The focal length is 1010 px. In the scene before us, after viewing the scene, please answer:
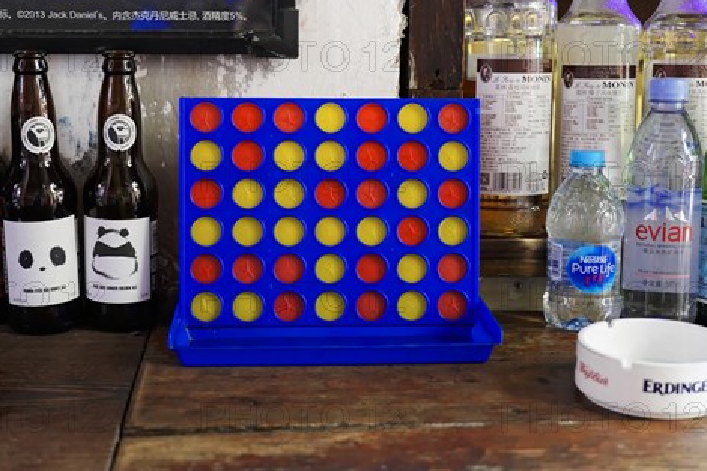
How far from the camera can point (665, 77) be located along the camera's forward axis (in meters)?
1.26

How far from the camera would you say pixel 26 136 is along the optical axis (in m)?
1.18

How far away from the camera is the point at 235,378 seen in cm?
105

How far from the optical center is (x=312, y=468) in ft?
2.73

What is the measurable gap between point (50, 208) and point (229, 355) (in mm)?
291

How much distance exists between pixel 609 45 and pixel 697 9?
120 mm

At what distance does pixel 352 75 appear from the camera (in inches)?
51.2

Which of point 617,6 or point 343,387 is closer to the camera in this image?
point 343,387

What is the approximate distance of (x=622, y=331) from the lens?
106 cm

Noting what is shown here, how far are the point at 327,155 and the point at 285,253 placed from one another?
121 millimetres

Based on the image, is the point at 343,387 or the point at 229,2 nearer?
the point at 343,387

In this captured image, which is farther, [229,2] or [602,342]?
[229,2]

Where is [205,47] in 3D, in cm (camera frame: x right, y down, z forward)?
(-18, -23, 126)

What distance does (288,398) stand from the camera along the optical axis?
39.2 inches

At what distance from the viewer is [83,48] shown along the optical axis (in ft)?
4.11

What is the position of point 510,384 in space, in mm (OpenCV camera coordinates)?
(161, 153, 1040)

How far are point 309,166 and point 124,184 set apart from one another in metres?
0.23

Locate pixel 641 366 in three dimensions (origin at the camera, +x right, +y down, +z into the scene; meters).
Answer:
(0.27, 0.12, 0.94)

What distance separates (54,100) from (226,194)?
0.31m

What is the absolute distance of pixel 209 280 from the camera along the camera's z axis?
114 centimetres

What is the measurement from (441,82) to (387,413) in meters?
0.50
